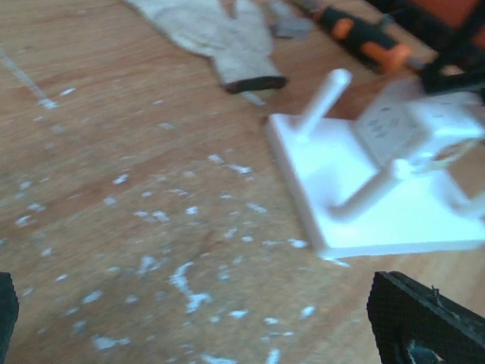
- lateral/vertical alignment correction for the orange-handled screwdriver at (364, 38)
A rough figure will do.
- Right 20 centimeters, up 2 centimeters.
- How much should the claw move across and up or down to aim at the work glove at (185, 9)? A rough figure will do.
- Left 1 centimeter, up 5 centimeters.
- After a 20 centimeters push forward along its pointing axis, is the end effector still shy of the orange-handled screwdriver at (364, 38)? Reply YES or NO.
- YES.
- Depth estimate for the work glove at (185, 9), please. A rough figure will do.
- About 39 centimeters.
